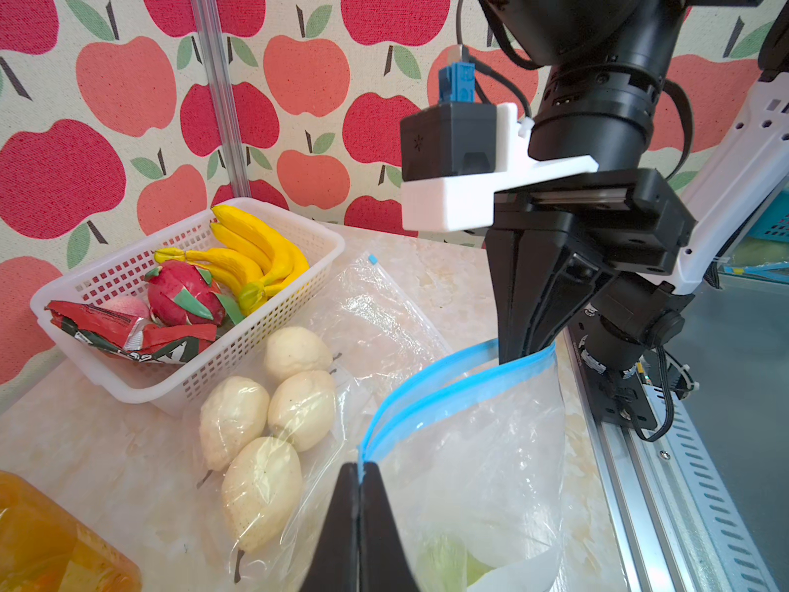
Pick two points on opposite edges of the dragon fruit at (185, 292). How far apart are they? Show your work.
Physical size: about 8.6 cm
Edges: (148, 293), (213, 292)
Apparent size = sqrt((213 - 148)^2 + (293 - 292)^2) = 65 px
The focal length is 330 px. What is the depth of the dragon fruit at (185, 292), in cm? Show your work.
Distance = focal length * physical size / apparent size = 330 * 8.6 / 65 = 43.7 cm
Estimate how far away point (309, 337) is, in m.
0.428
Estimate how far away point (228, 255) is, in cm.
54.2
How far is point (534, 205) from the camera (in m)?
0.173
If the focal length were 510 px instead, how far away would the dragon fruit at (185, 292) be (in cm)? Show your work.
Distance = focal length * physical size / apparent size = 510 * 8.6 / 65 = 67.5 cm
